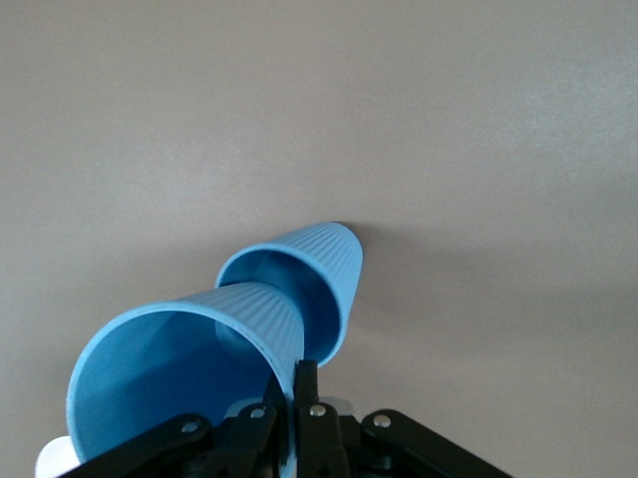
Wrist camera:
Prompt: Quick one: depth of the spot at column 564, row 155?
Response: Depth: 10.8 in.

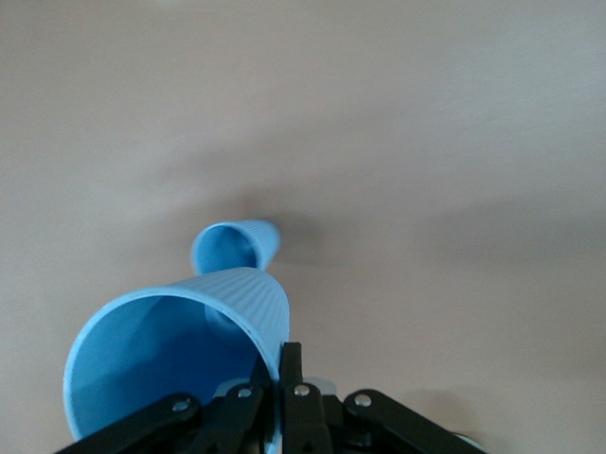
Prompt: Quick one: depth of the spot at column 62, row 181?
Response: Depth: 21.9 in.

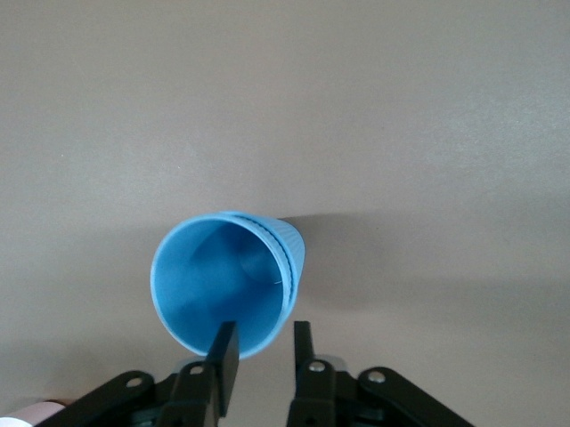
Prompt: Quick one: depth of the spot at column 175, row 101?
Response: Depth: 12.7 in.

